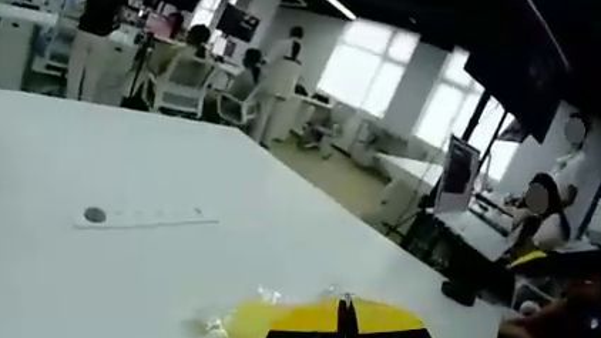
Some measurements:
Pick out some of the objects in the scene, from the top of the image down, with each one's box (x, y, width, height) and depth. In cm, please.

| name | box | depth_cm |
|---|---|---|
| black wall-mounted television | [216, 4, 43, 39] | 328.4 |
| white office chair | [152, 48, 63, 70] | 231.5 |
| white office chair | [216, 80, 47, 47] | 300.2 |
| white office chair | [299, 107, 43, 53] | 486.6 |
| black monitor | [434, 135, 46, 77] | 97.1 |

